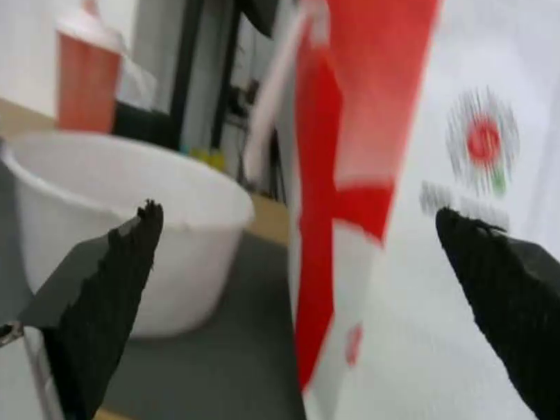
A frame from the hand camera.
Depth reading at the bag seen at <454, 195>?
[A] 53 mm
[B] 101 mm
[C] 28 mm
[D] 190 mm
D

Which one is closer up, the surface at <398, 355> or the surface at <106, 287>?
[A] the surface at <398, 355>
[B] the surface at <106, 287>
B

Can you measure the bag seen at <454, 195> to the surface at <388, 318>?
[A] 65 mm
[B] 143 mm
A

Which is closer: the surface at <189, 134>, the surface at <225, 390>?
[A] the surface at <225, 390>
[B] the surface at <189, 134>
A

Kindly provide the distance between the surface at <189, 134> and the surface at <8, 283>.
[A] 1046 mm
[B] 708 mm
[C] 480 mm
A

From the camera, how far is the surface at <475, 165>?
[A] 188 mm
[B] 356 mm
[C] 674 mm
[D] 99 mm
A

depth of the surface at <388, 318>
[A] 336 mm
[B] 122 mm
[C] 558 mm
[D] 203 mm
D

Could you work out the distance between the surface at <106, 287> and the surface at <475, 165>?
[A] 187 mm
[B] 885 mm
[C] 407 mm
A

